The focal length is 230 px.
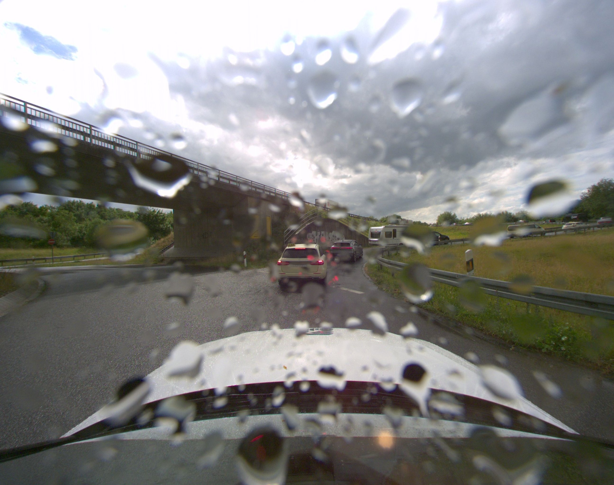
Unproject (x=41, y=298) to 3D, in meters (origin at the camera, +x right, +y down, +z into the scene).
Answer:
(-7.99, 1.66, 6.79)

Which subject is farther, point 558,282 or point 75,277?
point 75,277

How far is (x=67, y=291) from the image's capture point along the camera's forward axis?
25.4 ft

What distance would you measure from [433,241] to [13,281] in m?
28.7

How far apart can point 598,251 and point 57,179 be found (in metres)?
36.0

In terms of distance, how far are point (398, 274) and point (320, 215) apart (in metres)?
17.7

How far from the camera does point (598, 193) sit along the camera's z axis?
2453 inches

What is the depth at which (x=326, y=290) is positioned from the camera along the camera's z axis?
7.49m

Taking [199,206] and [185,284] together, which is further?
[199,206]

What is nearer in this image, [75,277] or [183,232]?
[75,277]

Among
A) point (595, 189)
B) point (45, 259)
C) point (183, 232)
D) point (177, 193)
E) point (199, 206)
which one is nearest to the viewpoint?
point (177, 193)

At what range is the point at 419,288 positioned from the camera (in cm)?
647

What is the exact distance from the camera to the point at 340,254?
1566 cm

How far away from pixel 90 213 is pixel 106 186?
76200mm

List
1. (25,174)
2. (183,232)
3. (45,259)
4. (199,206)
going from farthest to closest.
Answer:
1. (45,259)
2. (183,232)
3. (199,206)
4. (25,174)

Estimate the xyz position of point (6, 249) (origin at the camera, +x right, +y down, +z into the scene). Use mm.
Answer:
(-54653, 1490, 41259)

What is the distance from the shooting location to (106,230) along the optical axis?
49394 mm

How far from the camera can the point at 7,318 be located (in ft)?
16.0

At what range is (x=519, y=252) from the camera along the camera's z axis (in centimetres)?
1895

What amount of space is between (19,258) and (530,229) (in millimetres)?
73326

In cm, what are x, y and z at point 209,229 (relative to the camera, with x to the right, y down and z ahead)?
(-1118, -130, 2535)

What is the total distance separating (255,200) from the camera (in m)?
24.3

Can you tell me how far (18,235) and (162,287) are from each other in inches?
2379
